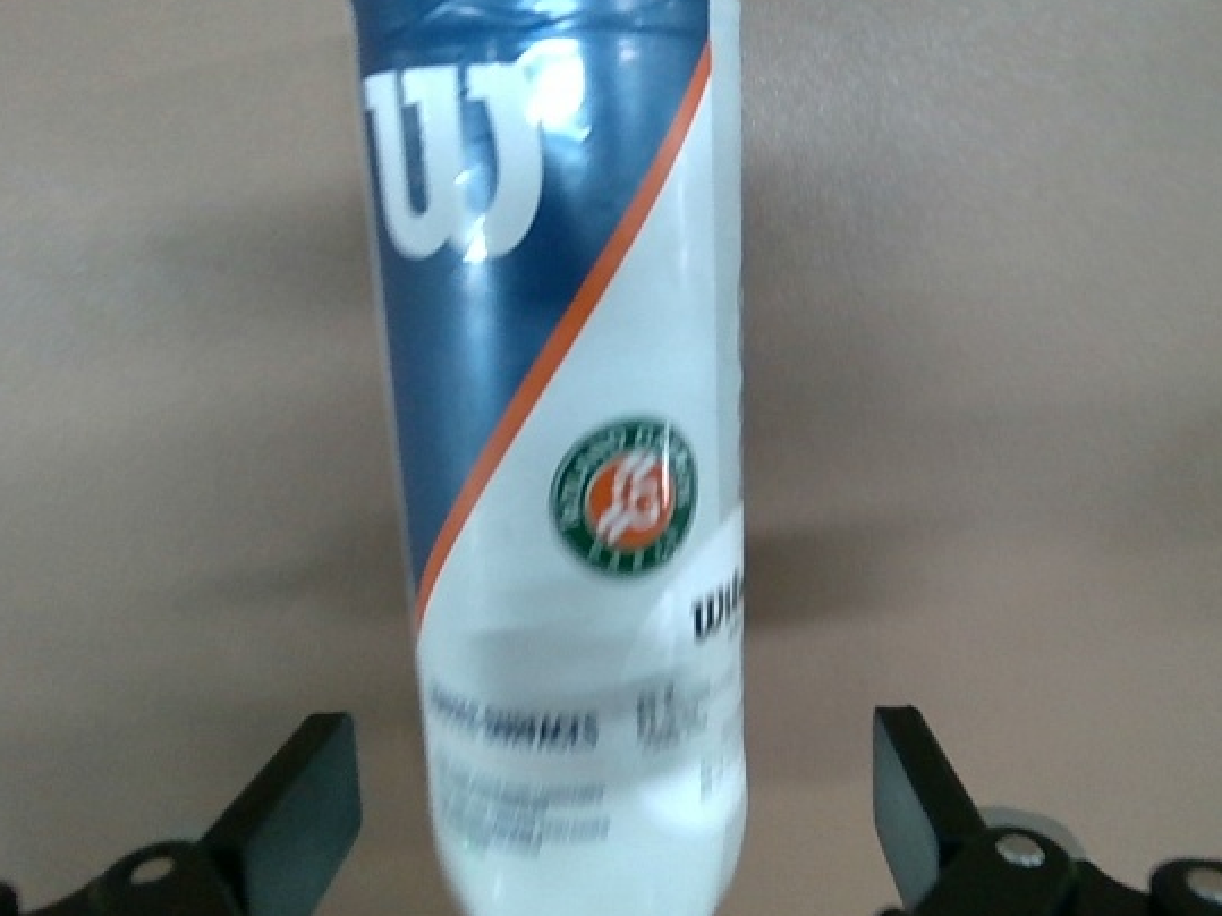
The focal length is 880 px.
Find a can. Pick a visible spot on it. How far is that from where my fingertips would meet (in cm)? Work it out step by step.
Where the fingertips would meet: at (616, 724), depth ≈ 16.4 cm
Can: at (549, 60), depth ≈ 12.2 cm
Ahead = object depth - fingertip depth = 12.2 - 16.4 = -4.2 cm
Right of the fingertips ≈ -0.7 cm
Down from the fingertips ≈ -10.8 cm
Straight-line distance = sqrt(ahead^2 + right^2 + down^2) = sqrt((-4.2)^2 + (-0.7)^2 + (-10.8)^2) = 11.6 cm
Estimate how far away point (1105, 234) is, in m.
0.208
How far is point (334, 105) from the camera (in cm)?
20.2
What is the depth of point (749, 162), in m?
0.205
